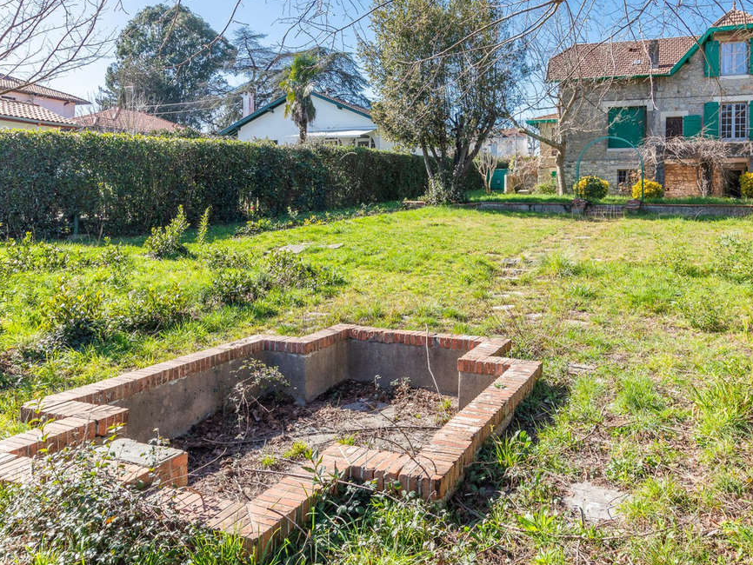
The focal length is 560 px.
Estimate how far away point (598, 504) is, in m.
2.180
